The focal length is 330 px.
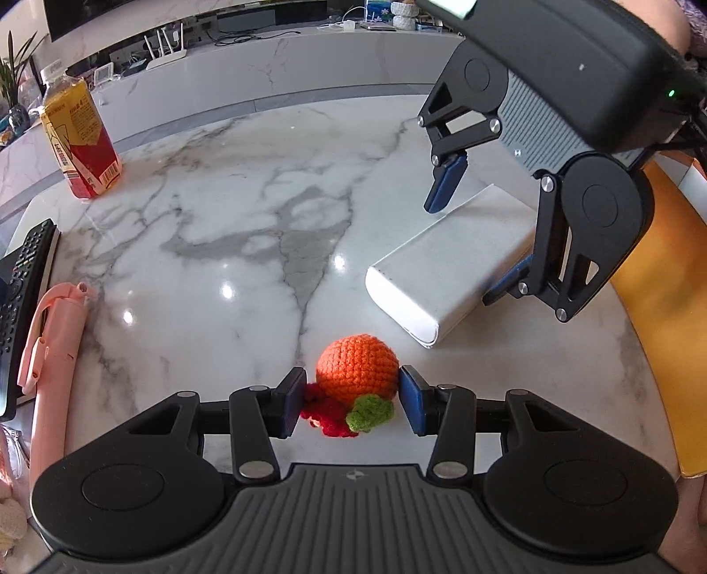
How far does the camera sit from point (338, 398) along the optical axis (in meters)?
0.127

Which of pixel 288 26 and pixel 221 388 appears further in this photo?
pixel 288 26

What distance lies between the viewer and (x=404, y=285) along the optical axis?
0.196 meters

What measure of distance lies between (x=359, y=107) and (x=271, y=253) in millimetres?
275

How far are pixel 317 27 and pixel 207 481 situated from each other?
6.117 feet

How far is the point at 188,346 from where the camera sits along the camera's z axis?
0.198m

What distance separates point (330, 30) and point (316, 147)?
1.470 metres

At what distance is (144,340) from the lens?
198 mm

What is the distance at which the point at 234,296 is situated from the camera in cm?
22.3

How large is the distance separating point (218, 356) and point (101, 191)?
272mm

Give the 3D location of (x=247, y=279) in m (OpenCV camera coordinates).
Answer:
(-0.081, -0.008, 0.232)

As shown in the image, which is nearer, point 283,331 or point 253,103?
point 283,331

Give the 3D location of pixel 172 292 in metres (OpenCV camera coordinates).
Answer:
(-0.139, 0.001, 0.222)

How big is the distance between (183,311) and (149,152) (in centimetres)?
26.4

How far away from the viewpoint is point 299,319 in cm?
21.5

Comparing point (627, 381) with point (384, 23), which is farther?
point (384, 23)

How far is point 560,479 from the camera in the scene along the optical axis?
5.1 centimetres

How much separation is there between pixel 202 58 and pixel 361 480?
6.052 ft

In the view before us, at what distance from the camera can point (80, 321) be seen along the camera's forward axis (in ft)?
0.606

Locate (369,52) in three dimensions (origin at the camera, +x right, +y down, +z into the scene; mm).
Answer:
(45, -1174, 1357)

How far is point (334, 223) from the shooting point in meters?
0.268
